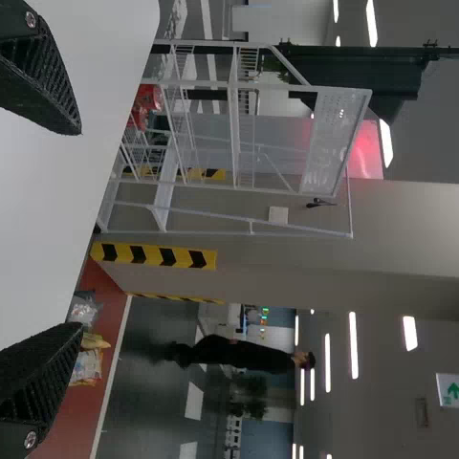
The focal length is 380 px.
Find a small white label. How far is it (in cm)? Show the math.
Location: (456, 394)
Endpoints: (455, 374), (455, 407)
Apparent size = 407 - 374 = 33 px
True size ≈ 22.7 cm
Distance from the camera = focal length · true size / apparent size = 380 · 22.7 / 33 = 261.4 cm
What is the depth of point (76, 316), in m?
2.04
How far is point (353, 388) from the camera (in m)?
6.00
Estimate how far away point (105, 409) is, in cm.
278.8
